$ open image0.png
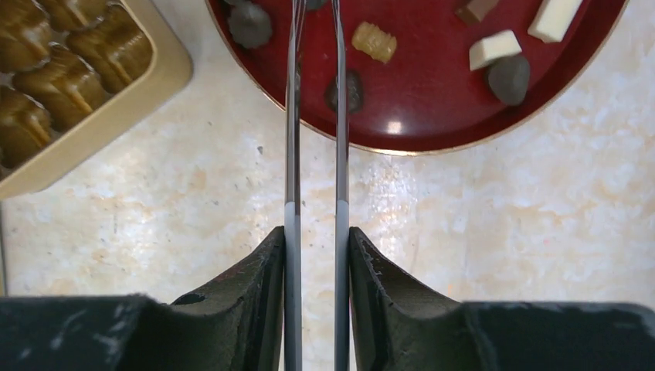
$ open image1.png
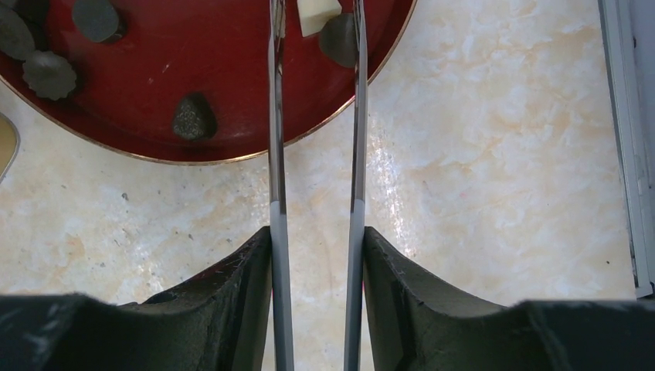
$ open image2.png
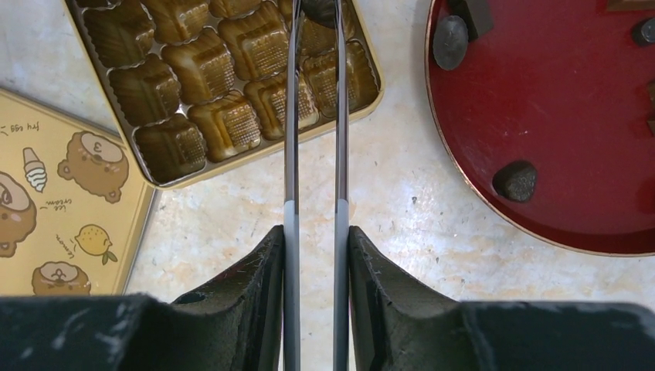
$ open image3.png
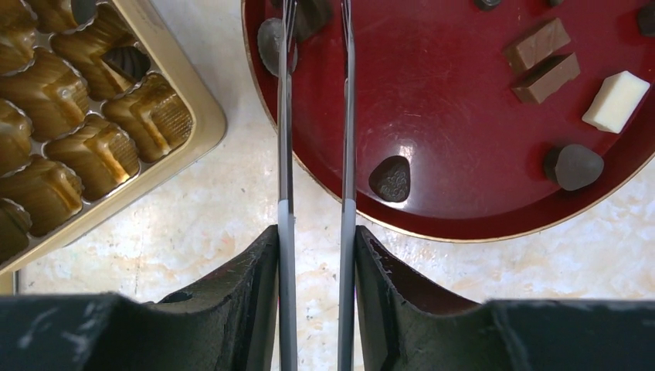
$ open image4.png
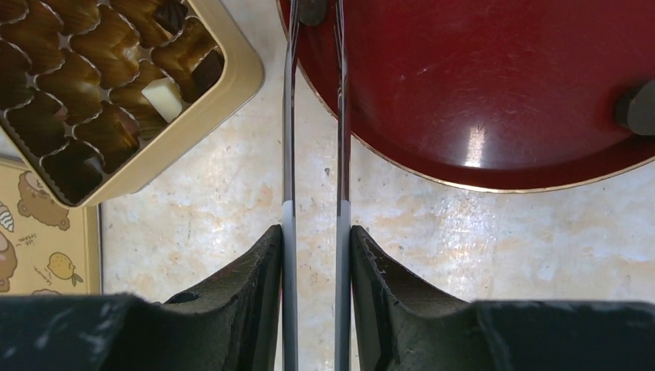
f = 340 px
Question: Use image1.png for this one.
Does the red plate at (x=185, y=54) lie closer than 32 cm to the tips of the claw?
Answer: yes

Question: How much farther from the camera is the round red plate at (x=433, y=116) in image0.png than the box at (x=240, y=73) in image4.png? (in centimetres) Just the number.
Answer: 4.5

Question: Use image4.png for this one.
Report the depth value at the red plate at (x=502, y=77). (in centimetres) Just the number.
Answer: 22.1

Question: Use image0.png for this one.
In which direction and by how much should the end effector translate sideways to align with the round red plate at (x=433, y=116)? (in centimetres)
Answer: 8.7 right

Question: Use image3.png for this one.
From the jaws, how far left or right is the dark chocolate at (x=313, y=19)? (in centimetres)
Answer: 0.5 left

